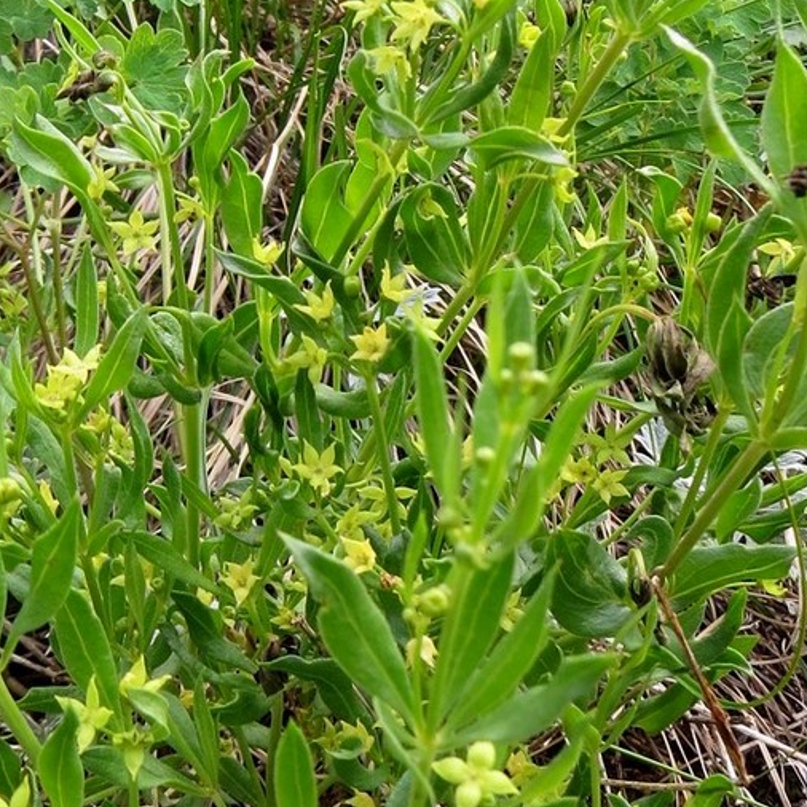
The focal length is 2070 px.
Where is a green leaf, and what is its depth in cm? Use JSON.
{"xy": [354, 629], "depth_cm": 37.7}
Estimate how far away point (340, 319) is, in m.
0.498
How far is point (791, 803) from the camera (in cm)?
64.4
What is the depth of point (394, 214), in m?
0.484
